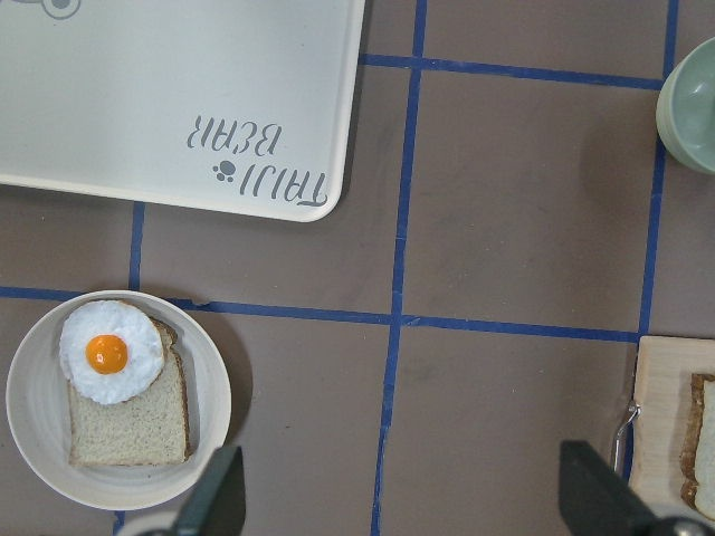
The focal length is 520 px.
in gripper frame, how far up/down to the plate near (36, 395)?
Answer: You'd move 3.4 inches down.
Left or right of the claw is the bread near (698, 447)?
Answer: Looks like right.
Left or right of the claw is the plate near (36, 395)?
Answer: Looks like left.
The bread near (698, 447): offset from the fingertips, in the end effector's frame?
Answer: Shift 11.8 inches right, 5.4 inches down and 11.9 inches forward.
